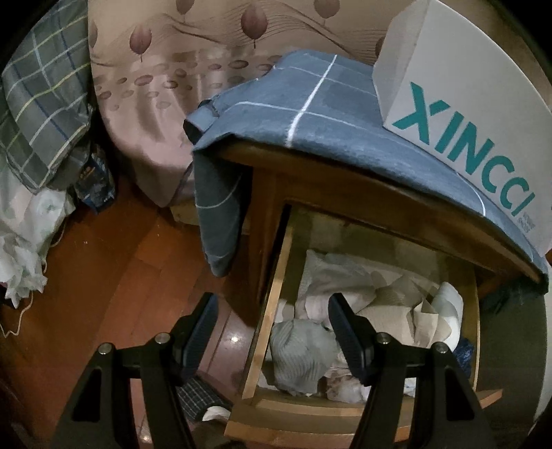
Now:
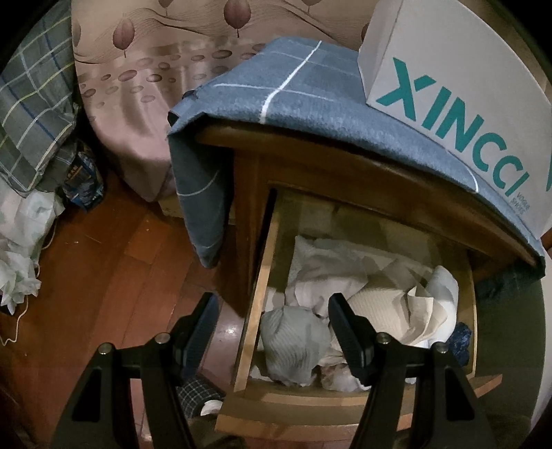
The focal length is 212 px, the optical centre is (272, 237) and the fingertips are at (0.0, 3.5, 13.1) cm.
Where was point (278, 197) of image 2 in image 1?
[292, 212]
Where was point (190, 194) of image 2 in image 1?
[209, 207]
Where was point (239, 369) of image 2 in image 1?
[248, 378]
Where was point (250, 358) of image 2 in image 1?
[259, 368]
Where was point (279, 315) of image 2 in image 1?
[289, 327]
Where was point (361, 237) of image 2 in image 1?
[370, 252]
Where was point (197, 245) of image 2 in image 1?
[210, 254]
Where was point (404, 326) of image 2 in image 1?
[409, 340]
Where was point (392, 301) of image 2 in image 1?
[398, 315]
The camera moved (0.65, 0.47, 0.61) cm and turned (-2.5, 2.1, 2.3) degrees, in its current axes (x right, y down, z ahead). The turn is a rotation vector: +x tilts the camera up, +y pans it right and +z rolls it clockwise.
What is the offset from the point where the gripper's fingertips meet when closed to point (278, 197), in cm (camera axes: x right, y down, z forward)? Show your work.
Same point in image 1: (292, 212)
Lens distortion: small
Without the rotation = (292, 212) rotated by (2.5, -2.1, -2.3) degrees = (283, 202)
Shift in x = 283 - 278 = 5 px, too small to triangulate
Depth: about 26.7 cm
Right of the camera = (x - centre x) * depth / focal length = (278 - 272) * 26.7 / 212 = 0.8 cm
Down from the camera = (y - centre y) * depth / focal length = (197 - 237) * 26.7 / 212 = -5.0 cm
From the fingertips = (right, down, depth) - fingertips = (0.8, -5.0, 26.7) - (0.0, 3.5, 13.1) = (0.8, -8.5, 13.6) cm
Would the fingertips close on that exact spot? no
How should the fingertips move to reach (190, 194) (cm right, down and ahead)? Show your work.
Same point in image 1: (209, 207)
Lens distortion: small
Without the rotation = (209, 207) rotated by (2.5, -2.1, -2.3) degrees = (199, 200)
Shift in x = 199 - 190 = 9 px, too small to triangulate
Depth: about 16.4 cm
Right of the camera: about -6.9 cm
Down from the camera: about -3.6 cm
From the fingertips = (right, down, depth) - fingertips = (-6.9, -3.6, 16.4) - (0.0, 3.5, 13.1) = (-6.9, -7.1, 3.3) cm
Would the fingertips close on that exact spot? no
